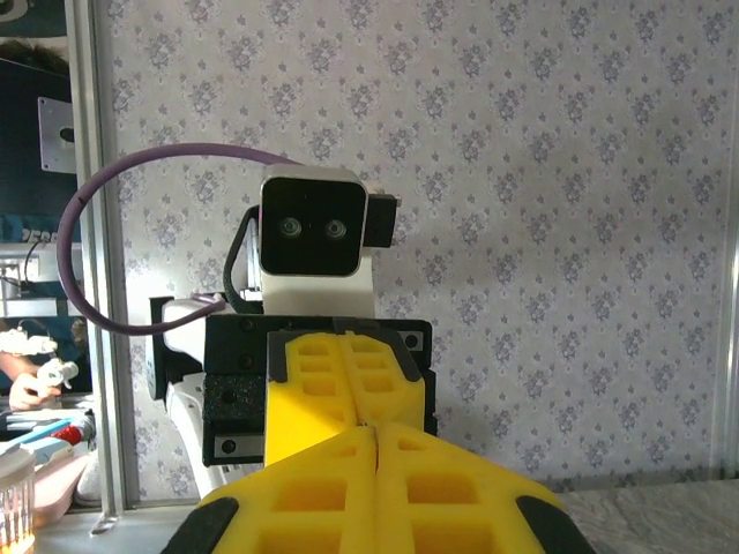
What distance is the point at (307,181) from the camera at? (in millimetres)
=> 179 mm
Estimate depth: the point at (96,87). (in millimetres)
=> 634 mm
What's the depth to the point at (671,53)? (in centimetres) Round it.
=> 73 cm
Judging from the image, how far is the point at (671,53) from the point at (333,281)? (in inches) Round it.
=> 32 in
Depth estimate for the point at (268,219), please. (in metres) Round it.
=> 0.18 m
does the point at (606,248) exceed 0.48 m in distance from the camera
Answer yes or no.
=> Yes
